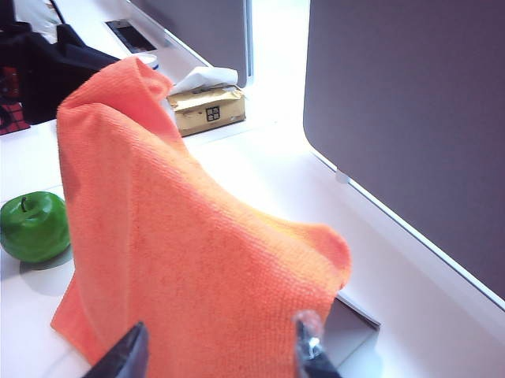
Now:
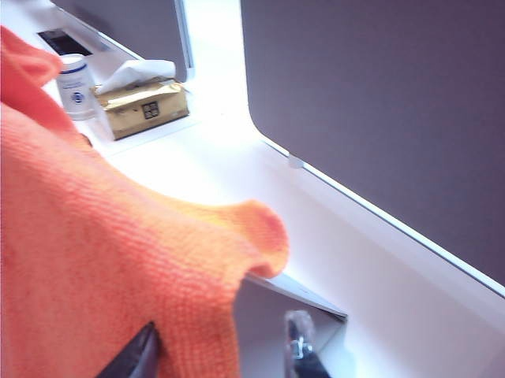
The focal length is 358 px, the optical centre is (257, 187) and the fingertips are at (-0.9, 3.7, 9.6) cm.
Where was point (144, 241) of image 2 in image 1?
[273, 254]
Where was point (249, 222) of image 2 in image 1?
[320, 241]
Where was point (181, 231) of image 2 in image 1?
[295, 251]
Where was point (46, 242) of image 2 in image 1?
[181, 238]
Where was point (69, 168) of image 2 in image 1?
[212, 194]
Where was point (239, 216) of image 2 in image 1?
[311, 234]
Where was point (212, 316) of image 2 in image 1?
[316, 309]
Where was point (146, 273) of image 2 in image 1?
[272, 275]
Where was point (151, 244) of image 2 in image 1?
[277, 257]
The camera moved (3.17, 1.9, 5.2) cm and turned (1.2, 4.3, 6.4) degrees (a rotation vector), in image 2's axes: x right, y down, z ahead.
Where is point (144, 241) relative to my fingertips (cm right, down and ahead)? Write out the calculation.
Same point in image 1: (273, 254)
Lens distortion: small
Corrected for the turn = (273, 254) rotated by (-1.2, -4.3, -6.4) degrees = (254, 261)
Parallax in x = 254 - 144 = 110 px
Pixels from centre = 254 - 257 = -3 px
Depth = (focal length * move right - pixels from centre * move ahead) / parallax = (358 * 3.17 - (-3) * 5.2) / 110 = (1134.86 - (-15.6)) / 110 = 1150.46 / 110 = 10.5 cm
Right of the camera = (x - centre x) * depth / focal length = (144 - 257) * 10.5 / 358 = -3.3 cm
Down from the camera = (y - centre y) * depth / focal length = (241 - 187) * 10.5 / 358 = 1.6 cm
Offset = (right, down, depth) - fingertips = (-3.3, 1.6, 10.5) - (-0.9, 3.7, 9.6) = (-2.4, -2.1, 0.9) cm
Between the fingers? no
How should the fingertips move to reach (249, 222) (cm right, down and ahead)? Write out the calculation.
Same point in image 1: (320, 241)
Lens distortion: small
Corrected for the turn = (320, 241) rotated by (-1.2, -4.3, -6.4) degrees = (299, 242)
Parallax in x = 299 - 249 = 50 px
Pixels from centre = 299 - 257 = 42 px
Depth = (focal length * move right - pixels from centre * move ahead) / parallax = (358 * 3.17 - 42 * 5.2) / 50 = (1134.86 - 218.4) / 50 = 916.46 / 50 = 18.3 cm
Right of the camera = (x - centre x) * depth / focal length = (249 - 257) * 18.3 / 358 = -0.4 cm
Down from the camera = (y - centre y) * depth / focal length = (222 - 187) * 18.3 / 358 = 1.8 cm
Offset = (right, down, depth) - fingertips = (-0.4, 1.8, 18.3) - (-0.9, 3.7, 9.6) = (0.5, -1.9, 8.7) cm
Between the fingers? no
